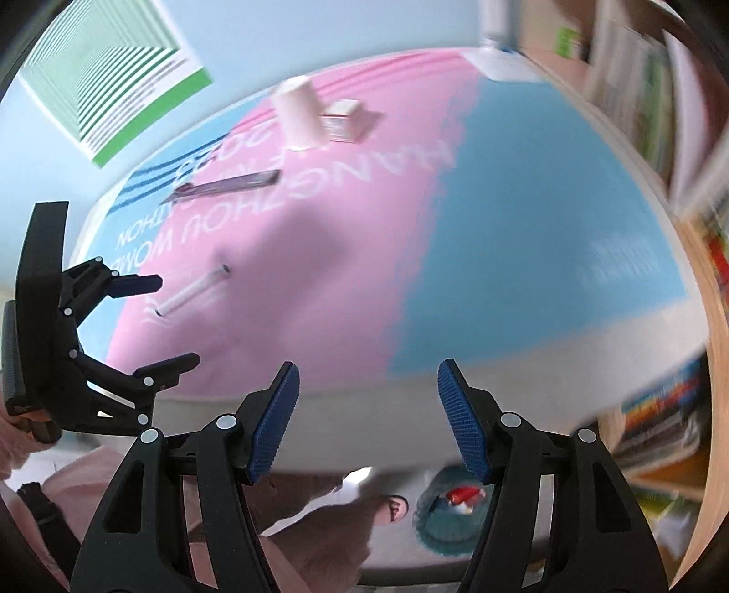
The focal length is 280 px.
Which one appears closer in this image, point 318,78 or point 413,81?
point 413,81

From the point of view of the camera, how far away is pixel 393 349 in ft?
0.694

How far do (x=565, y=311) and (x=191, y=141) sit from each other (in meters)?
0.707

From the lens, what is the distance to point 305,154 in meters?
0.323

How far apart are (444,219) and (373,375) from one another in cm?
15.0

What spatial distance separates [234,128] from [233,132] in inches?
0.53

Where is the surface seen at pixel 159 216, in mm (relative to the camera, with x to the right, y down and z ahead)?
(-362, -138, 369)

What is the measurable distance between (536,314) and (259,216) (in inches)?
11.82

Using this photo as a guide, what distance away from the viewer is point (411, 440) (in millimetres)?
185

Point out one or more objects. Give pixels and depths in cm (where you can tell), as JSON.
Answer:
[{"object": "white tube", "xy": [191, 292], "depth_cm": 27.6}, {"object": "small box", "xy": [343, 119], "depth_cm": 27.3}, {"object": "dark purple wrapper", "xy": [227, 185], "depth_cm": 32.1}, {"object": "white paper cup", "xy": [295, 114], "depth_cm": 27.9}, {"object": "green poster", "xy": [104, 78]}, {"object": "table", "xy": [524, 219], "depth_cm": 22.4}]

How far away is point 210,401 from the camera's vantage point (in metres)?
0.229

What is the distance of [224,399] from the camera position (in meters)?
0.227

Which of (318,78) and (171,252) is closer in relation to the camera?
(171,252)

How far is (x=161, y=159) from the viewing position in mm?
471

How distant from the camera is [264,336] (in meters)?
0.241

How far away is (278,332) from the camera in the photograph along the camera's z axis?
0.239m

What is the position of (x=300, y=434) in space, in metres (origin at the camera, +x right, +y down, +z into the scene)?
(-0.055, 0.113, 0.203)

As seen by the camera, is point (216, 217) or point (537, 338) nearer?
point (537, 338)
